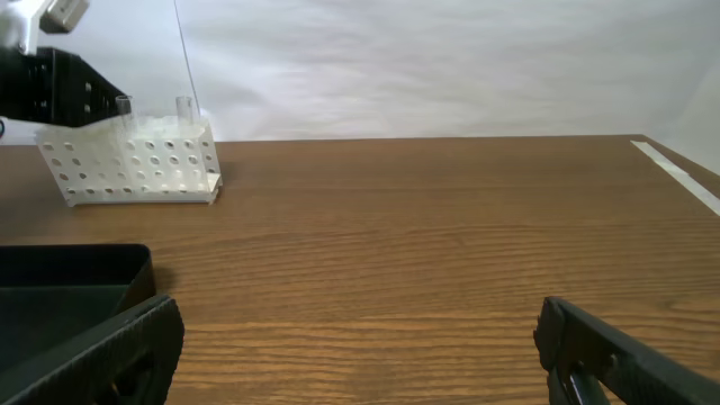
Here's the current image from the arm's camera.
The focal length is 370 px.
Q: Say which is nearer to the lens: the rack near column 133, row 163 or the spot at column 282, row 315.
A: The spot at column 282, row 315 sits closer.
